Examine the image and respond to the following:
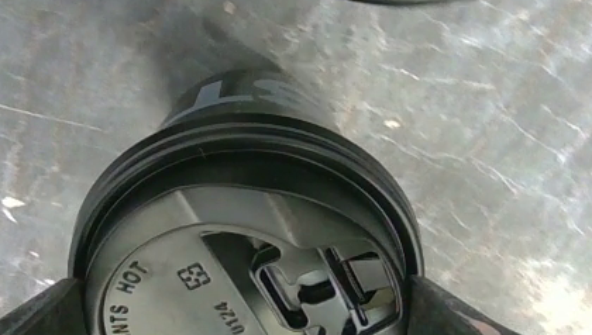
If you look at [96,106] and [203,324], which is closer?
[203,324]

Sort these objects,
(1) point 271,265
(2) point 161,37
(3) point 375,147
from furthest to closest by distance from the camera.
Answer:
1. (3) point 375,147
2. (2) point 161,37
3. (1) point 271,265

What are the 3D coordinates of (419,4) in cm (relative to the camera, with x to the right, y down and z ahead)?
(2.4, -3.2, 12.3)

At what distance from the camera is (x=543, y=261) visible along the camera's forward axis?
269 millimetres

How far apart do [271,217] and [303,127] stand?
0.075 feet

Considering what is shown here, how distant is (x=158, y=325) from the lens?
14.1 cm

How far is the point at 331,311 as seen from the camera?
0.14 metres

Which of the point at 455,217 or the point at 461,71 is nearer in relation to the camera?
the point at 461,71

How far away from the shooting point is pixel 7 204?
0.812ft

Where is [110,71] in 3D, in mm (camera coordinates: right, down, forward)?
(-69, -36, 224)

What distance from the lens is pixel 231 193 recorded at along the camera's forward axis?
0.427ft

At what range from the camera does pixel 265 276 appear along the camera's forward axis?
139 millimetres

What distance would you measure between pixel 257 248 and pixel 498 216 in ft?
0.49

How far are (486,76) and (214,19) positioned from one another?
101 mm

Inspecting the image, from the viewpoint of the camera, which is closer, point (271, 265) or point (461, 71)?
point (271, 265)

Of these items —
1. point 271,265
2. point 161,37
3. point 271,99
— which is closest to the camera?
point 271,265

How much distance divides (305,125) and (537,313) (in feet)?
0.63

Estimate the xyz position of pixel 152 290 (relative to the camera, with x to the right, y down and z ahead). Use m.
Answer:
(-0.033, 0.029, 0.138)

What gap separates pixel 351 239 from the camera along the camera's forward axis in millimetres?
134

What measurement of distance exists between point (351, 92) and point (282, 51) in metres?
0.03

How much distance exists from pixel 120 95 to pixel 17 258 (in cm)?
9.4

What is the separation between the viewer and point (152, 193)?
0.13 m

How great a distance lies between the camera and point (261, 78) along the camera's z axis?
0.21m
